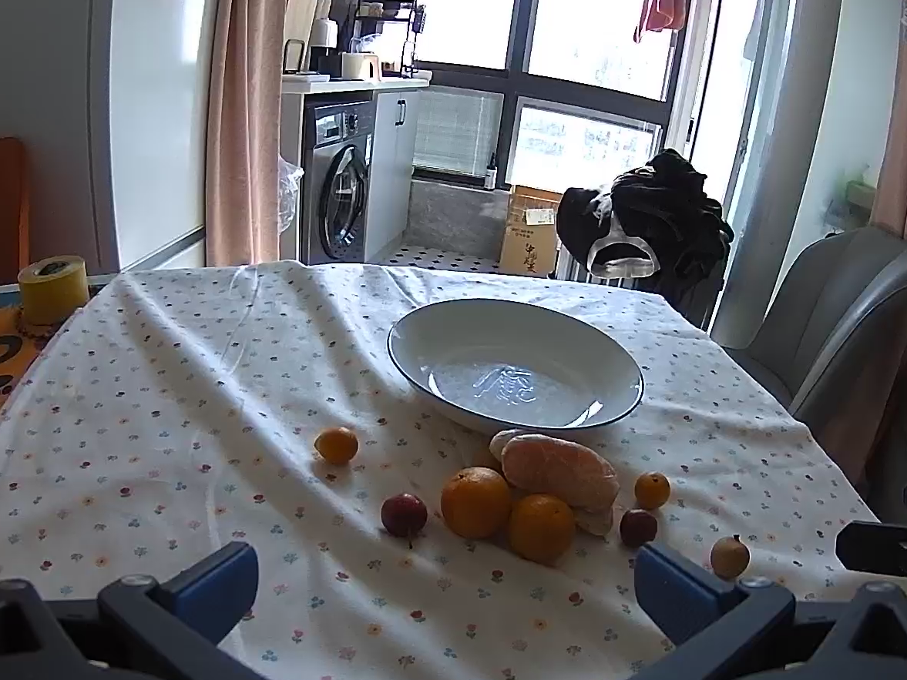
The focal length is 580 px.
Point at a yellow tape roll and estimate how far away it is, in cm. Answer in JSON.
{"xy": [51, 284], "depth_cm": 47.6}
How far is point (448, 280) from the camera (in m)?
0.670
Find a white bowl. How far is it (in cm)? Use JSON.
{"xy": [495, 364], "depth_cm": 50.1}
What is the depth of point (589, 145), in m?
2.730
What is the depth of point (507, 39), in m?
2.482
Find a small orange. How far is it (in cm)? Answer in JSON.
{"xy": [475, 496], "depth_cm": 32.1}
